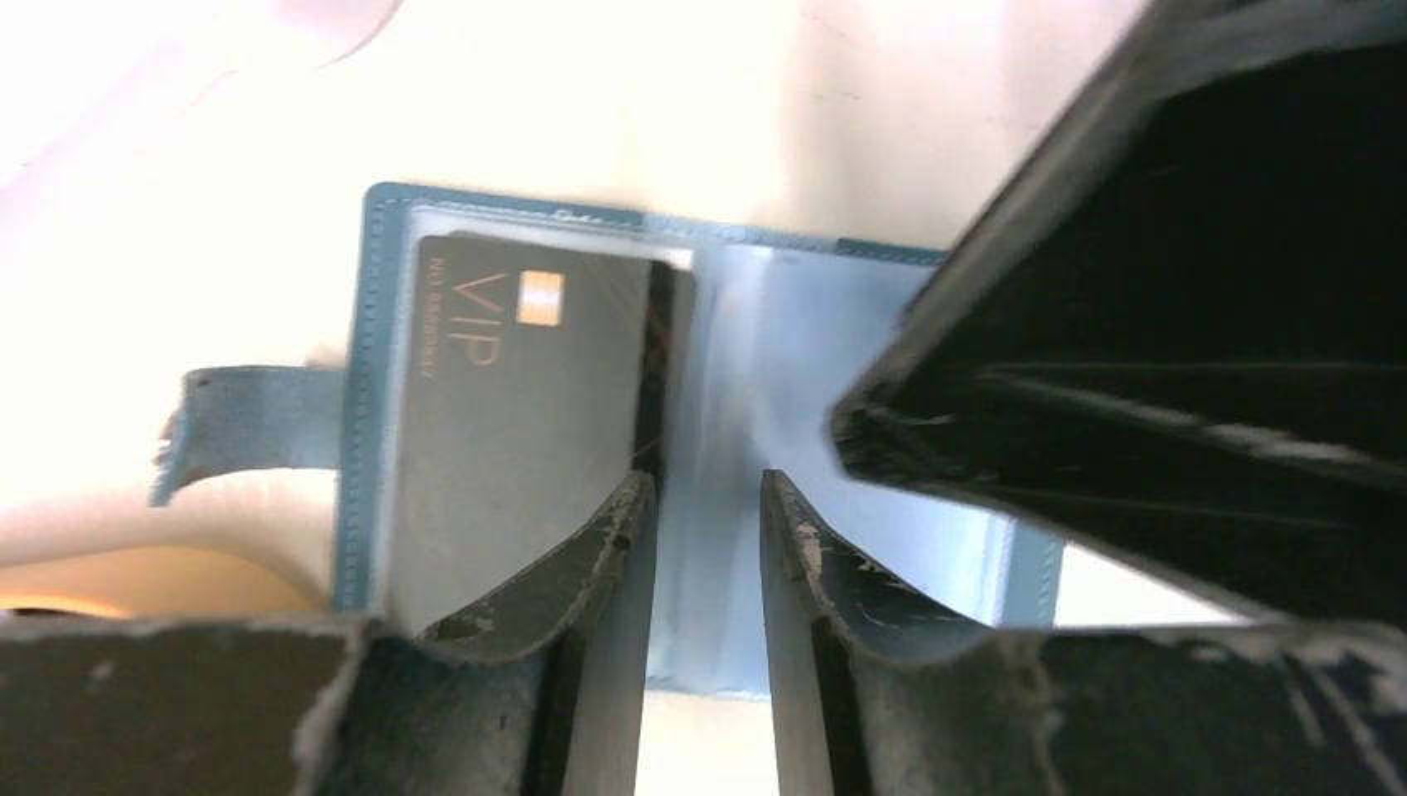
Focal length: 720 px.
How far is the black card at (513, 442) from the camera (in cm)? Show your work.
Physical size ≈ 5.6 cm
Endpoints: (399, 428), (661, 462)
Size in the image = sqrt((661 - 399)^2 + (462 - 428)^2) = 264 px
Distance from the camera = focal length * physical size / size in the image = 720 * 5.6 / 264 = 15.3 cm
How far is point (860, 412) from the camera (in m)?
0.106
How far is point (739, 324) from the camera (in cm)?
15.3
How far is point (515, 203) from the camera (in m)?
0.154
